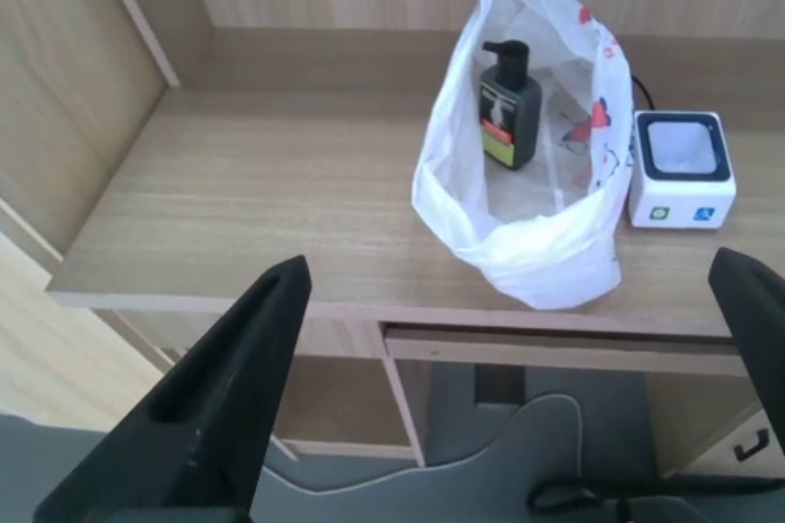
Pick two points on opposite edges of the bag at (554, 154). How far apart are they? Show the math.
Real size ≈ 18.6 cm
Edge pixels: (424, 139), (631, 163)
Size in pixels = sqrt((631 - 424)^2 + (163 - 139)^2) = 208 px
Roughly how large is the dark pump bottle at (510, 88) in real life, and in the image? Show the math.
Real size ≈ 13.4 cm
Edge pixels: (510, 41), (510, 168)
Size in pixels = 168 - 41 = 127 px
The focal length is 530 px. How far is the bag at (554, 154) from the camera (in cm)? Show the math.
Depth = focal length * real size / size in pixels = 530 * 18.6 / 208 = 47.4 cm
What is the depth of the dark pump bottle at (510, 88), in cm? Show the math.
Depth = focal length * real size / size in pixels = 530 * 13.4 / 127 = 55.9 cm
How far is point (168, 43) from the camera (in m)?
0.665
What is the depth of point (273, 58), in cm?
72.7
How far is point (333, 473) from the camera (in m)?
1.111
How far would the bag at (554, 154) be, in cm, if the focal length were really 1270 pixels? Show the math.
Depth = focal length * real size / size in pixels = 1270 * 18.6 / 208 = 113.6 cm
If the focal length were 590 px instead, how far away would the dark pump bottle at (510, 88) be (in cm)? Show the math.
Depth = focal length * real size / size in pixels = 590 * 13.4 / 127 = 62.3 cm
